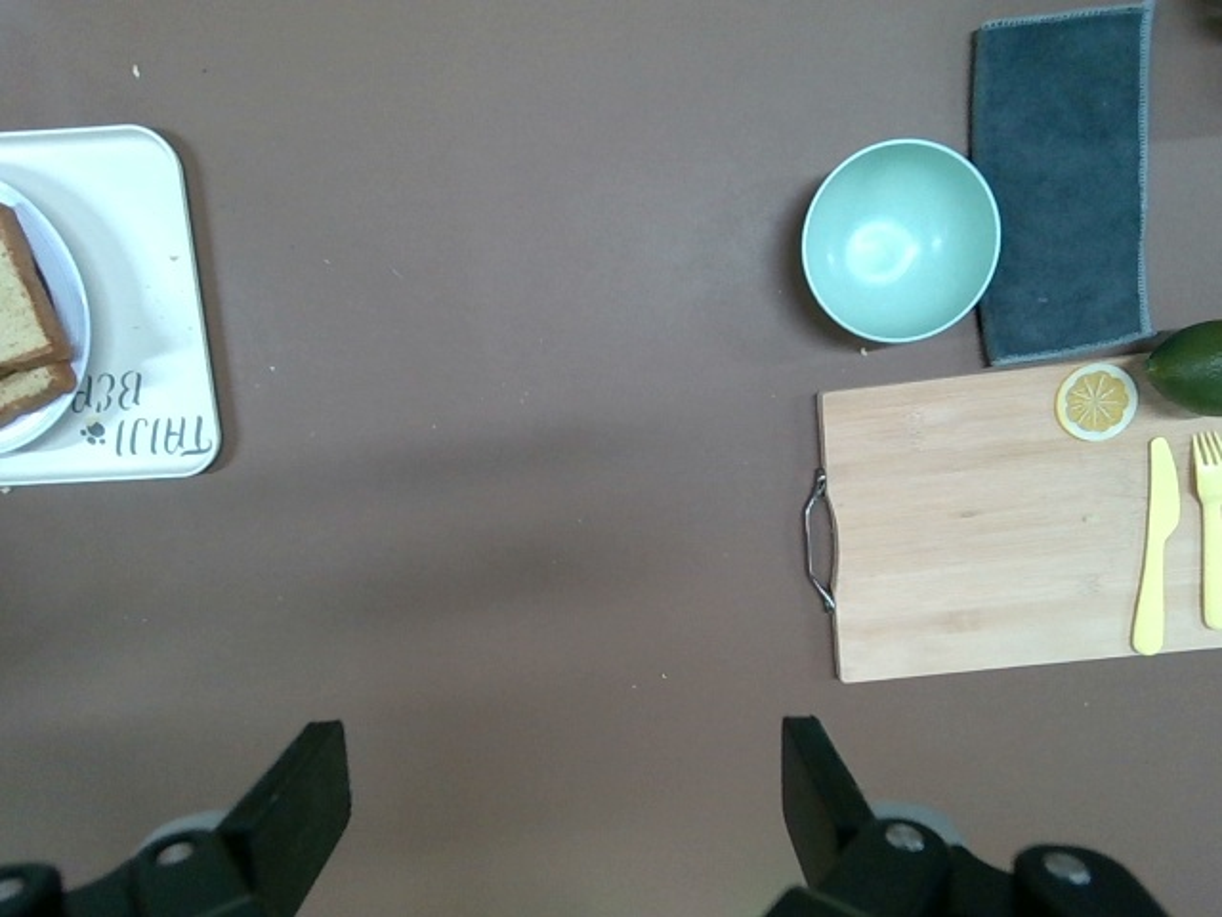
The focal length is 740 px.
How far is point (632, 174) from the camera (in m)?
0.544
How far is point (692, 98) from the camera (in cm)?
53.4
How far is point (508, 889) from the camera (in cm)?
64.7
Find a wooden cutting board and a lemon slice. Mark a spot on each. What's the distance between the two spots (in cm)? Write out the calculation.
Wooden cutting board: at (990, 530), depth ≈ 56.8 cm
Lemon slice: at (1096, 396), depth ≈ 54.7 cm
Difference in the image plane ≈ 12.3 cm
Depth difference = 56.8 - 54.7 = 2.1 cm
Distance = √(difference in the image plane² + depth difference²) = √(12.3² + 2.1²) = 12.5 cm
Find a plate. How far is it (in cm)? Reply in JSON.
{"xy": [52, 256], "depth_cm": 56.0}
